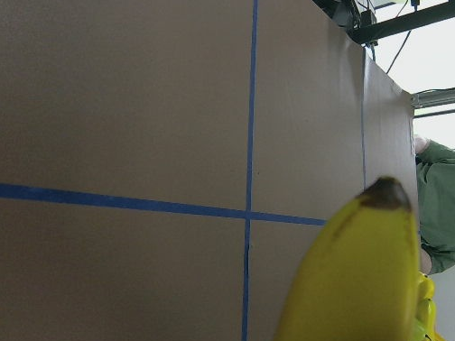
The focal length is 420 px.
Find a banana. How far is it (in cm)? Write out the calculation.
Pixel: (350, 301)
Edges: (300, 265), (417, 265)
Size in pixels = 417 - 300 = 117 px
Actual size: about 3.0 cm
Distance from the camera = focal length * actual size / size in pixels = 420 * 3.0 / 117 = 10.8 cm
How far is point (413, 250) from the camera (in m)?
0.104
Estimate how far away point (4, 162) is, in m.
0.302
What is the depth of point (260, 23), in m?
0.613
